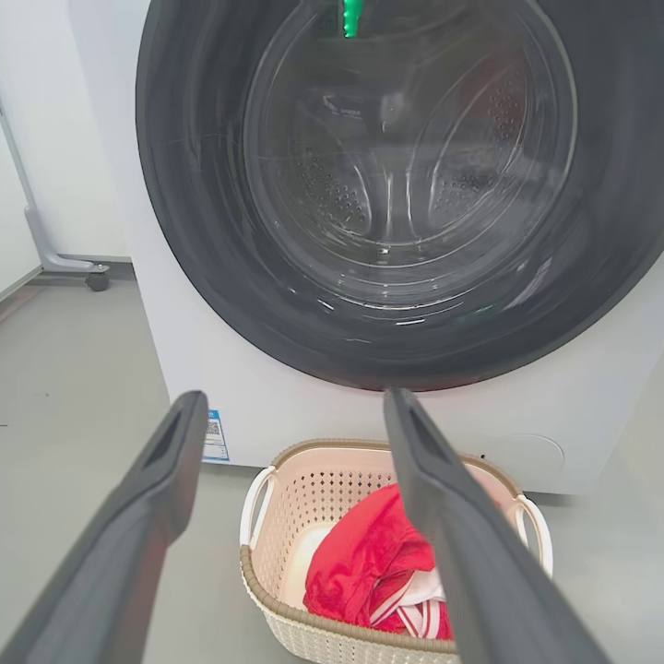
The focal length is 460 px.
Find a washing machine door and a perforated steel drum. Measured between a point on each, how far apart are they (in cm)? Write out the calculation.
Washing machine door: at (195, 230), depth ≈ 45.2 cm
Perforated steel drum: at (333, 195), depth ≈ 48.4 cm
Offset in the image plane ≈ 14.6 cm
Depth offset = 48.4 − 45.2 = 3.2 cm
Total distance = √(offset in the image plane² + depth offset²) = √(14.6² + 3.2²) = 14.9 cm
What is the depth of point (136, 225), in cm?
48.7
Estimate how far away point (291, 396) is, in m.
0.579
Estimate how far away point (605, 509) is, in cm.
59.3
